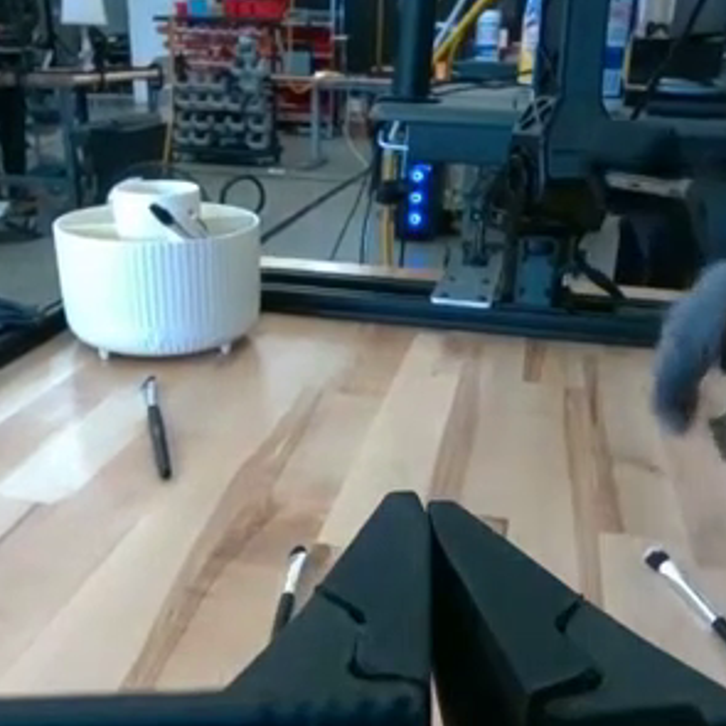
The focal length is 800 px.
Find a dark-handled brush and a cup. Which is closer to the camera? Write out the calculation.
Dark-handled brush: pixel (658, 559), depth ~ 36.5 cm
Cup: pixel (139, 193), depth ~ 55.9 cm
Depths: 36.5 < 55.9
Closer to the camera: dark-handled brush
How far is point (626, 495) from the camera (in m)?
0.423
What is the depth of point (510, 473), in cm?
44.3
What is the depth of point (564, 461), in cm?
45.6
